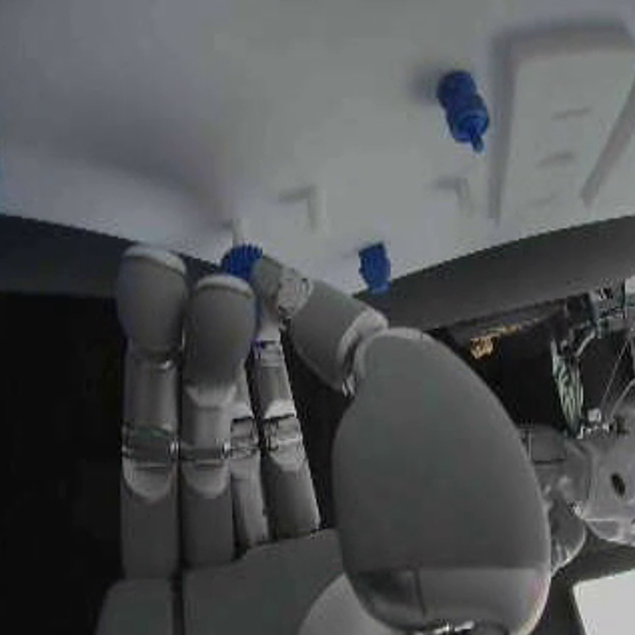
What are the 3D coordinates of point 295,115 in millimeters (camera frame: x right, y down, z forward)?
(-7, -55, 83)

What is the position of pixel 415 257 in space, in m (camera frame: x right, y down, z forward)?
(0.077, -0.040, 0.206)

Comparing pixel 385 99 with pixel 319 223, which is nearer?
pixel 385 99

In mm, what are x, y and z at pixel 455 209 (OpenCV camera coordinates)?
(81, -54, 146)

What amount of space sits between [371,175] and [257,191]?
1.98 inches

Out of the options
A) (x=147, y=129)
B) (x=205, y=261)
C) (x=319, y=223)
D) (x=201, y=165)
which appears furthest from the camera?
(x=205, y=261)

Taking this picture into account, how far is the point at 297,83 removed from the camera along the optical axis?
72mm

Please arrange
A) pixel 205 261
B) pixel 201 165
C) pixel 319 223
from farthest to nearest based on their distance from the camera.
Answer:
pixel 205 261 > pixel 319 223 > pixel 201 165

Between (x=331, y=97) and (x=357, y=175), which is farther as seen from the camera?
(x=357, y=175)

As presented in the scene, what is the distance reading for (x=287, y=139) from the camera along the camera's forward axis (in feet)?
0.30

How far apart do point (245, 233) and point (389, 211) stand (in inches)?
3.08

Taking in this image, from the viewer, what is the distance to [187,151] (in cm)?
8.4

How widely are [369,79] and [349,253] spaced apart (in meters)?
0.12

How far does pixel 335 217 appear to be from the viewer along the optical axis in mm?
144

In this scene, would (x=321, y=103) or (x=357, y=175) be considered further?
(x=357, y=175)

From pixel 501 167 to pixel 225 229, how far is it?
0.13m

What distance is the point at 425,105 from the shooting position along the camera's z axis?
0.271 feet

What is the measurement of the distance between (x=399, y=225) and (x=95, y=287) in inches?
8.02

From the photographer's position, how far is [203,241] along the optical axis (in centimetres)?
13.7

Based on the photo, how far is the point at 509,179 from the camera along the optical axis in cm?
11.2

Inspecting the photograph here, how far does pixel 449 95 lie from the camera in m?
0.07

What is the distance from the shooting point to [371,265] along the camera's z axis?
0.572ft
